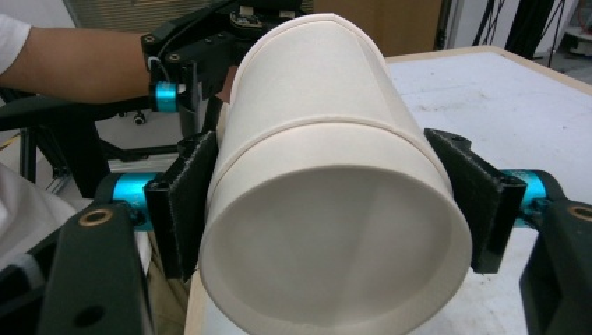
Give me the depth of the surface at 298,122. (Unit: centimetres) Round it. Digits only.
6
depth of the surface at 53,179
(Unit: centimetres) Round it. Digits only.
127
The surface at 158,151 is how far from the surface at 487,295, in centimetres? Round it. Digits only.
135
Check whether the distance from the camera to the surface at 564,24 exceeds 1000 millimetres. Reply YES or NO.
YES
